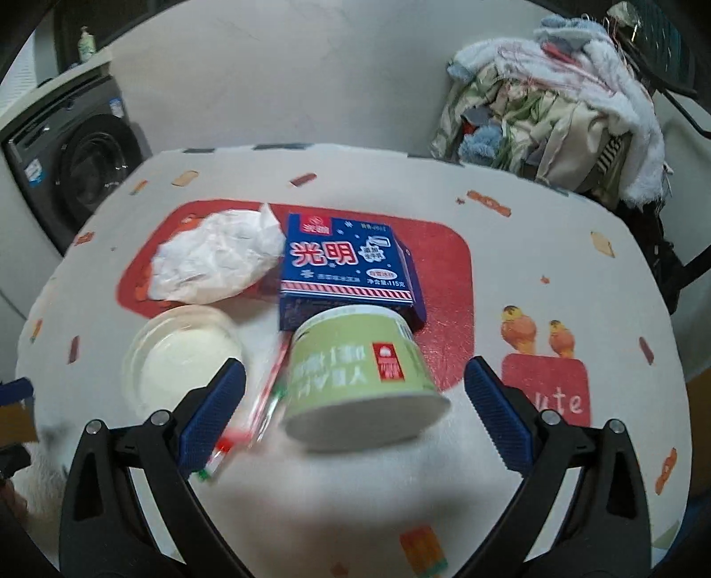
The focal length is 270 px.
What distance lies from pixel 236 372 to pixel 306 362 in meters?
0.03

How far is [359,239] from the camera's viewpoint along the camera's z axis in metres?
0.20

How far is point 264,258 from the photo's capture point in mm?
177

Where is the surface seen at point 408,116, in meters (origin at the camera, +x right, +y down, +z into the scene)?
(0.209, -0.667, 0.924)

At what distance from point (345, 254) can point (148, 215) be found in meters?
0.34

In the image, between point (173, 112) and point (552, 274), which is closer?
point (552, 274)

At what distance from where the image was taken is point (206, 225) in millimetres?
215

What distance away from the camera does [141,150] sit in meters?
0.89

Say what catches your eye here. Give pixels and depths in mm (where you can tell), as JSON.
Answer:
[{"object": "blue carton", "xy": [347, 266], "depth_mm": 178}, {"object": "green paper cup", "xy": [362, 369], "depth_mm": 106}, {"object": "clear round lid", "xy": [178, 356]}, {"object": "crumpled white wrapper", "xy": [213, 262], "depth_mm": 171}]

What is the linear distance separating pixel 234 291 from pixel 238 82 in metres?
1.03

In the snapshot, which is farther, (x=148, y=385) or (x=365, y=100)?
(x=365, y=100)

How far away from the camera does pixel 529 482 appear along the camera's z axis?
0.137 ft

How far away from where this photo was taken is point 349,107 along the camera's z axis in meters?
0.89

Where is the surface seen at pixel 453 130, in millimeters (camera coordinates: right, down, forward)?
(343, -543, 813)

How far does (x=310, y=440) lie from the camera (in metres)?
0.12

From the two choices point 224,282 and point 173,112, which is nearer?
point 224,282

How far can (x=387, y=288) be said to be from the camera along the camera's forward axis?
17.5 centimetres

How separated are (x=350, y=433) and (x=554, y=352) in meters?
0.18
